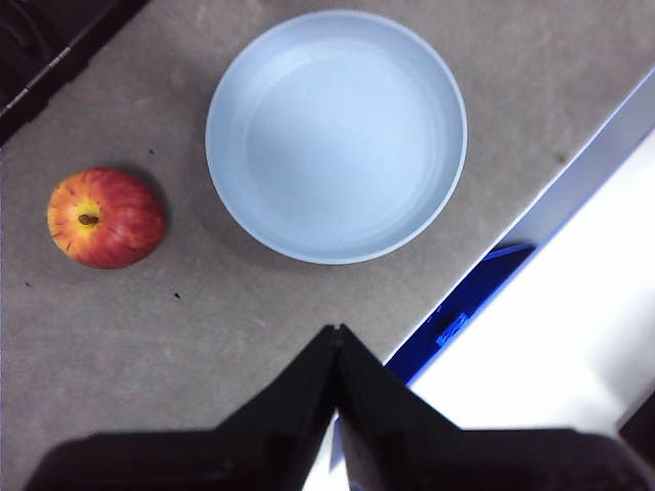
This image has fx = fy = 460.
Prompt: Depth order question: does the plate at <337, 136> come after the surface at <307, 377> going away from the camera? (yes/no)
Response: yes

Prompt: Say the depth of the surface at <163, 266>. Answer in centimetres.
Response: 37.2 cm

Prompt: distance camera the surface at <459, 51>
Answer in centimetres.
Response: 37.9 cm

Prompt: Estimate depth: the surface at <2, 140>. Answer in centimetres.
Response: 39.3 cm

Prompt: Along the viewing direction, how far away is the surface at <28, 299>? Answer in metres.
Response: 0.375 m

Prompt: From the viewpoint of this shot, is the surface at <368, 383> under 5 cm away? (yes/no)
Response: no

